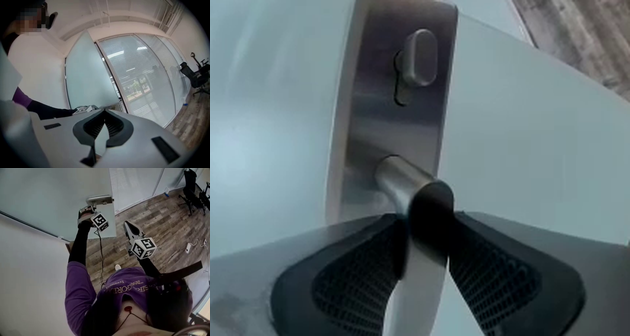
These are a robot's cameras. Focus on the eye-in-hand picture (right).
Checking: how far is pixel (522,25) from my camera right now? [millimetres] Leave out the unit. 1038
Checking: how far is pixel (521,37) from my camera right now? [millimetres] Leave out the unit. 1007
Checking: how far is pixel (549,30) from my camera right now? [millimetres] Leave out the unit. 913
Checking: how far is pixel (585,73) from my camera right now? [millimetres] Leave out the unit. 793
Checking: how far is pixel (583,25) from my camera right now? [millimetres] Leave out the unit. 745
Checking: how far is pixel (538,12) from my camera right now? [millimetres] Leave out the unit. 944
